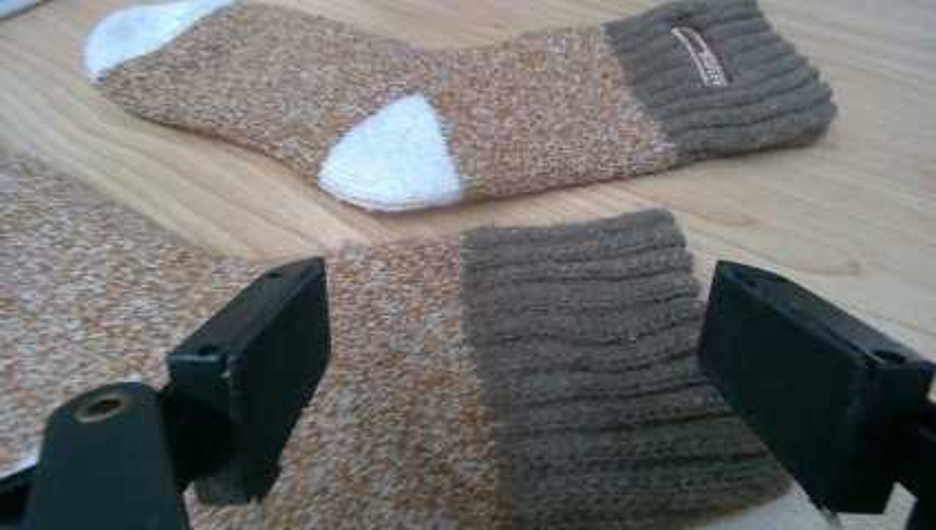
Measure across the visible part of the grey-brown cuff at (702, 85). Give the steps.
Physical size ~ 6.1 cm
Opposite edges: (646, 104), (797, 54)
Size in the image = sqrt((797 - 646)**2 + (104 - 54)**2) = 159 px
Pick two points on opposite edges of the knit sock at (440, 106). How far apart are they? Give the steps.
Physical size ~ 28.8 cm
Opposite edges: (124, 106), (833, 106)
Size in the image = 833 - 124 = 709 px
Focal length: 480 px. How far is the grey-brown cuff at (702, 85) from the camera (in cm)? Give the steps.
Distance = focal length * physical size / size in the image = 480 * 6.1 / 159 = 18.4 cm
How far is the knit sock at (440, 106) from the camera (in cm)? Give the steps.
Distance = focal length * physical size / size in the image = 480 * 28.8 / 709 = 19.5 cm
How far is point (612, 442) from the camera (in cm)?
10.7
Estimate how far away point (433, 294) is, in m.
0.136
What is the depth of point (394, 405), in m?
0.119
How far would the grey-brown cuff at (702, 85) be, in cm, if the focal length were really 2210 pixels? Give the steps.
Distance = focal length * physical size / size in the image = 2210 * 6.1 / 159 = 84.8 cm
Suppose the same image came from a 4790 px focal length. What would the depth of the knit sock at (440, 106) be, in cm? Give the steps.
Distance = focal length * physical size / size in the image = 4790 * 28.8 / 709 = 194.6 cm
